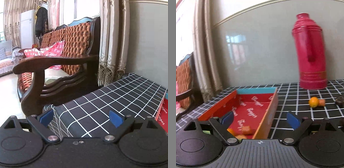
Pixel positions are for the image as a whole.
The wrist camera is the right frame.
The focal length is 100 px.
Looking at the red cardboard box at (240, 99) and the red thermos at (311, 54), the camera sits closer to the red thermos.
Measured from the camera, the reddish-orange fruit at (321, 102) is 248 millimetres away.
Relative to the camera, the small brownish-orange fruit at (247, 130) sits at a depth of 200 millimetres.
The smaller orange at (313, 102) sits 251 millimetres from the camera.
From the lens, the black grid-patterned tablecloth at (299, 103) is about 309 millimetres away.
